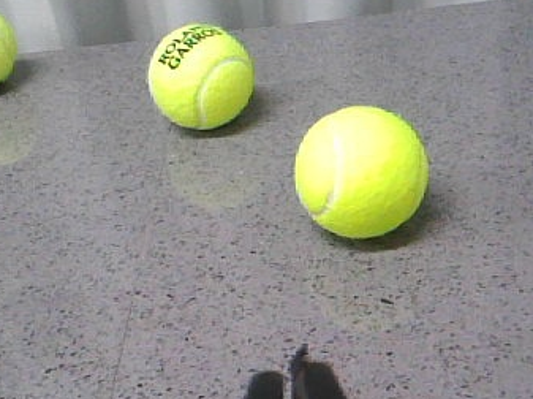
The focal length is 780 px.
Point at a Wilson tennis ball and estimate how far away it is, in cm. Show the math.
Position in the image: (200, 76)
Endpoints: (177, 29), (223, 123)
Apparent size = √((223 − 177)² + (123 − 29)²) = 105 px
Actual size ≈ 6.5 cm
Depth = focal length × actual size ÷ apparent size = 780 × 6.5 ÷ 105 = 48.3 cm
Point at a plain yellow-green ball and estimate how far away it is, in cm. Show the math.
Position in the image: (362, 159)
Endpoints: (294, 171), (427, 171)
Apparent size = 427 − 294 = 133 px
Actual size ≈ 6.5 cm
Depth = focal length × actual size ÷ apparent size = 780 × 6.5 ÷ 133 = 38.1 cm
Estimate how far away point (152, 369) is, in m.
0.342
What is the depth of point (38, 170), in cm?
49.6
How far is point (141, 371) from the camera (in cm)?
34.2
